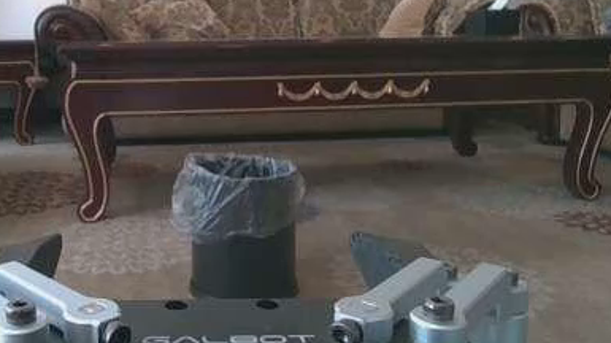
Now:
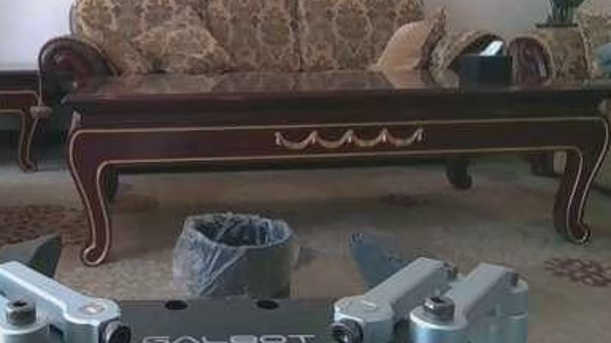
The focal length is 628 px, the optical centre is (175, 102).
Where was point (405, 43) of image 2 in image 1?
[407, 14]
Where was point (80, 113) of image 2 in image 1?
[76, 63]
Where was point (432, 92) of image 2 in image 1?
[440, 41]
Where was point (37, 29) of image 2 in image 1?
[33, 4]
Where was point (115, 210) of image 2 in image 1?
[112, 174]
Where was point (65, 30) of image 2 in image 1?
[62, 2]
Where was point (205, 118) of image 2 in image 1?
[205, 68]
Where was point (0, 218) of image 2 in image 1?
out of view
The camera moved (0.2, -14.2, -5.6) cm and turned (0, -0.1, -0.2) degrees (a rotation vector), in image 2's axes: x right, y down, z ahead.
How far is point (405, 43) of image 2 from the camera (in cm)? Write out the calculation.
Same point in image 1: (407, 14)
Lens distortion: small
Corrected for the turn = (407, 14) rotated by (0, 0.1, 0.2) degrees = (409, 15)
Disparity in y = 15 − 43 = -28 px
Pixels from centre = 15 − 102 = -87 px
Depth = (focal length × move down − pixels from centre × move ahead) ÷ disparity = (628 × (-14.2) − (-87) × (-5.6)) ÷ (-28) = (-8917.6 − 487.2) ÷ (-28) = -9404.8 ÷ (-28) = 335.9 cm
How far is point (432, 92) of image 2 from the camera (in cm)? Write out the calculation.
Same point in image 1: (440, 41)
Lens distortion: small
Corrected for the turn = (440, 41) rotated by (0, 0.1, 0.2) degrees = (442, 42)
Disparity in y = 42 − 92 = -50 px
Pixels from centre = 42 − 102 = -60 px
Depth = (focal length × move down − pixels from centre × move ahead) ÷ disparity = (628 × (-14.2) − (-60) × (-5.6)) ÷ (-50) = (-8917.6 − 336) ÷ (-50) = -9253.6 ÷ (-50) = 185.1 cm
